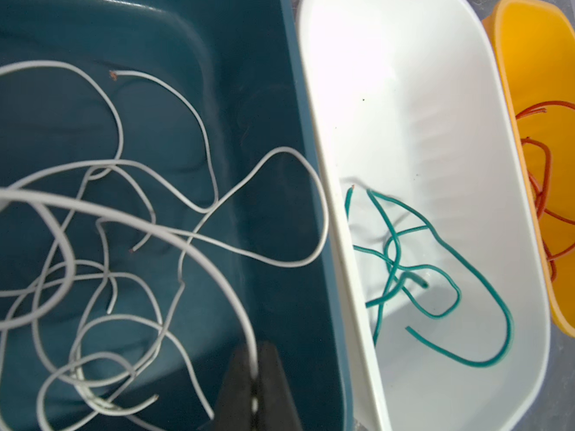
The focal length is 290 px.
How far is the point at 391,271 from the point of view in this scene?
0.773 ft

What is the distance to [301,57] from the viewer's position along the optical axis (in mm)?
122

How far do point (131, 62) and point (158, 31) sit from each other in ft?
0.074

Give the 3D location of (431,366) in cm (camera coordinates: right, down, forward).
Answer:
(9.6, 9.6, 22.3)

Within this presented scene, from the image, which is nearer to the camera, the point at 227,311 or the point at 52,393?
the point at 52,393

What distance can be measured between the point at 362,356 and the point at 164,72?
0.528 feet

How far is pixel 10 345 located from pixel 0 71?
0.358 feet

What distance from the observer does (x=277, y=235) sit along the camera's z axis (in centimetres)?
14.0

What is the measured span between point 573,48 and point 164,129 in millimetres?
377

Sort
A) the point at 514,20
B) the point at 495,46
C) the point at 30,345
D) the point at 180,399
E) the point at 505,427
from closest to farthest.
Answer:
the point at 30,345 → the point at 180,399 → the point at 505,427 → the point at 495,46 → the point at 514,20

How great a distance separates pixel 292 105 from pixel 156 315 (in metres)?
0.114

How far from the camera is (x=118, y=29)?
0.134 metres

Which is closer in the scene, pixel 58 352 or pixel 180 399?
pixel 58 352

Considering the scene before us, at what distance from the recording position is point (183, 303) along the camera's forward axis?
148 millimetres

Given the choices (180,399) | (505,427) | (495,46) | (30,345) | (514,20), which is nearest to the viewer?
(30,345)

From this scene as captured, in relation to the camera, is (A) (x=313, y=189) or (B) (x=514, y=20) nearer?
(A) (x=313, y=189)

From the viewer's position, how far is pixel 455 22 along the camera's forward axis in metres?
0.205

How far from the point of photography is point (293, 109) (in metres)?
0.120

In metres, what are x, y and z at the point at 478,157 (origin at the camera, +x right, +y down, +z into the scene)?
(0.133, -0.040, 0.228)

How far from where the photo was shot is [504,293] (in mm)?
233

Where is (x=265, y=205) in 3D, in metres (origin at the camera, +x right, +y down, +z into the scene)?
(-0.011, -0.005, 0.144)

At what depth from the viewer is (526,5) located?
0.253 metres

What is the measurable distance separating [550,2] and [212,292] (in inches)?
24.63
